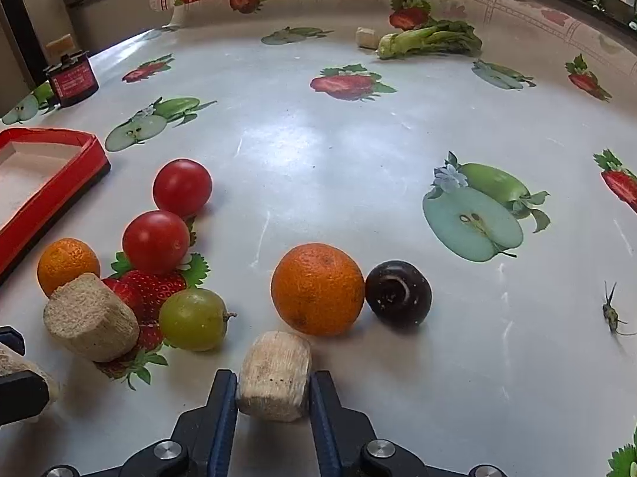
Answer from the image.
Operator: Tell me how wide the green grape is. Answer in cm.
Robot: 2.7
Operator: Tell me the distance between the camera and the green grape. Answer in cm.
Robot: 13.5
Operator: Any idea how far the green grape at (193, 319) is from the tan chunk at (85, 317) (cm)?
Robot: 4.6
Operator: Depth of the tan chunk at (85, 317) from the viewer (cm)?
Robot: 13.4
